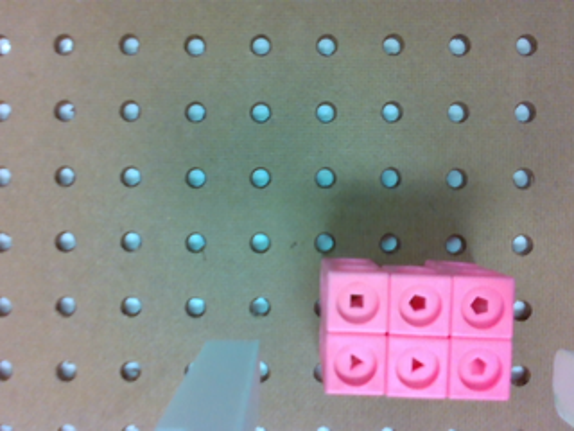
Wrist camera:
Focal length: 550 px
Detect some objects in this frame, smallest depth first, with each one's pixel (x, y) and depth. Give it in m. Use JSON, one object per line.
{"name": "pink plastic block", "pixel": [354, 291], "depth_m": 0.175}
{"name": "pink plastic block", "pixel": [417, 367], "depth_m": 0.178}
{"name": "pink plastic block", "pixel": [420, 299], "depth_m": 0.178}
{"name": "pink plastic block", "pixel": [352, 363], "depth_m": 0.178}
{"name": "pink plastic block", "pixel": [479, 369], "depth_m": 0.178}
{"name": "pink plastic block", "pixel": [483, 306], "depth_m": 0.179}

